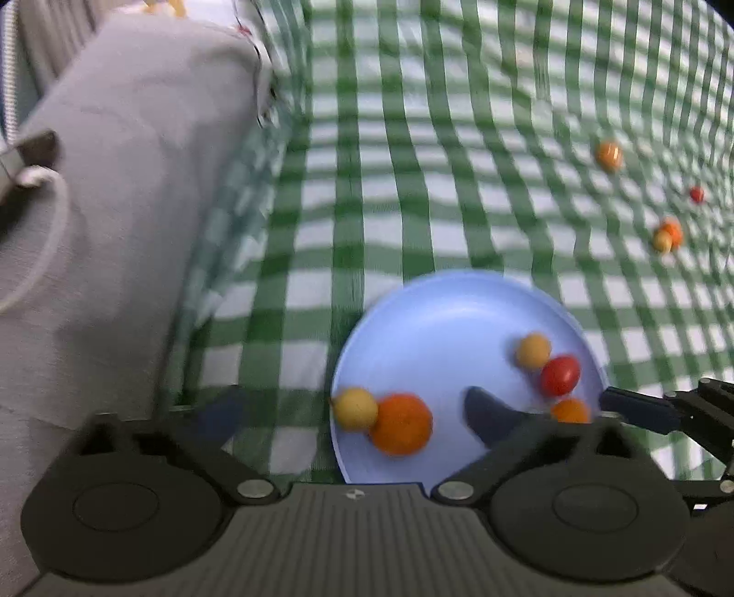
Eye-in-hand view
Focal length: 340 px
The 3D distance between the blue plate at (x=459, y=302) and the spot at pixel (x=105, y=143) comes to 27 centimeters.
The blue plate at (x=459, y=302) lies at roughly 25 centimeters from the camera.
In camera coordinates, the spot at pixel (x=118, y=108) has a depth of 16 centimeters.
